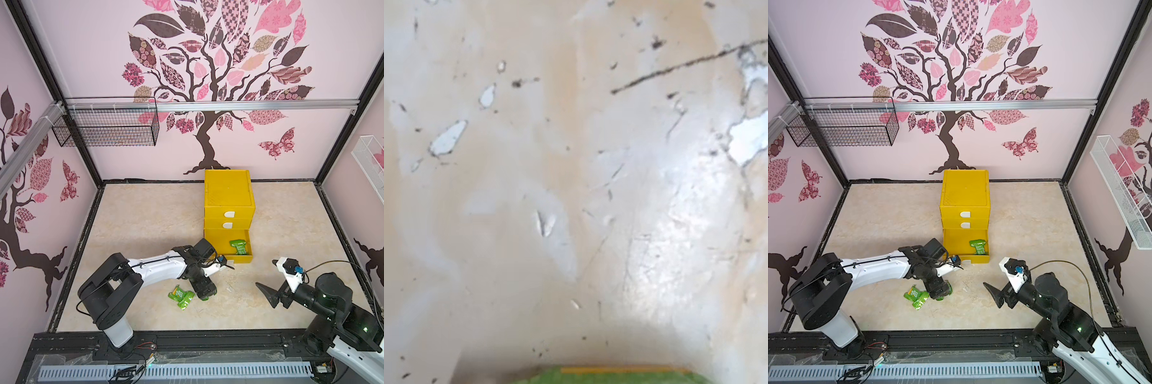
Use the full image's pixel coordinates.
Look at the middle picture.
depth of the spot at (562,363)
Report lengths in cm. A rough figure will do. Number only. 10
Measure how far the worktop located at (651,156) and the spot at (520,90) are from each other. Report lengths in cm. A rough figure will do. Number only. 3
What depth does the camera see the spot at (578,183) at? Report lengths in cm. A rough figure will do. Number only. 10
